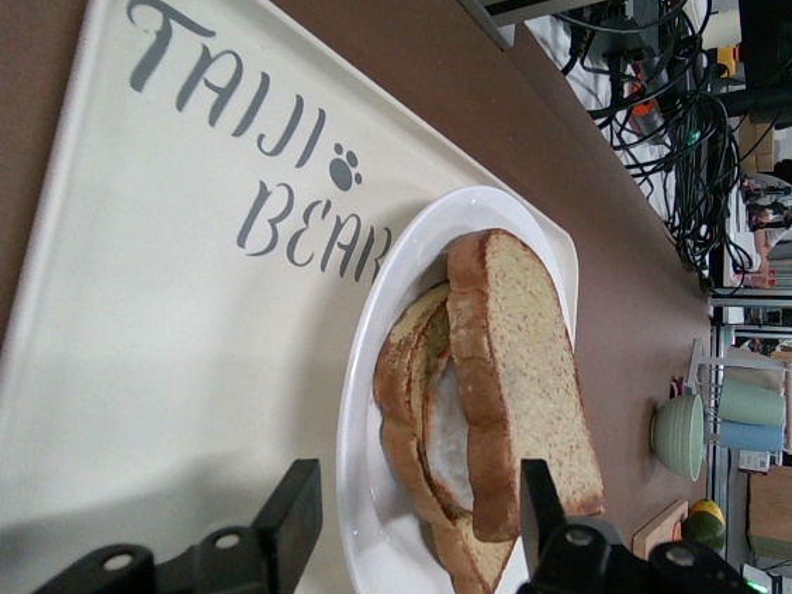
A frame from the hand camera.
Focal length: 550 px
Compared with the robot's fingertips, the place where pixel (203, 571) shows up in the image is lower.
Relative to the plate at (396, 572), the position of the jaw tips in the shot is higher.
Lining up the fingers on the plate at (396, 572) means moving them 16 mm left and 72 mm down.
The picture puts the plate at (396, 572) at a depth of 237 mm.
